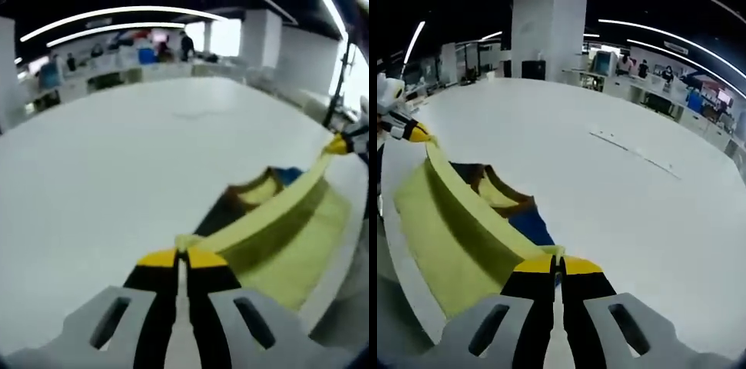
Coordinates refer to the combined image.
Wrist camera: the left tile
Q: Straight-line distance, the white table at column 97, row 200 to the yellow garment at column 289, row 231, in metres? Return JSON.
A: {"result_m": 0.310}
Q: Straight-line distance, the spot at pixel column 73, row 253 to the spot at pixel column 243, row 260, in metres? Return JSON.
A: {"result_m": 0.225}
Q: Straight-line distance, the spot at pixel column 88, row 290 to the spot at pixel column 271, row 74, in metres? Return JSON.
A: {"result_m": 4.421}
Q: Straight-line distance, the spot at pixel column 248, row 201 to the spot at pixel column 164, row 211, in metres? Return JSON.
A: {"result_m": 0.136}
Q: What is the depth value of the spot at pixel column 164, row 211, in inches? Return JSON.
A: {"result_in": 9.5}
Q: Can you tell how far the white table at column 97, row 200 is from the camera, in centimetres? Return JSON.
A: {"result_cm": 24.6}
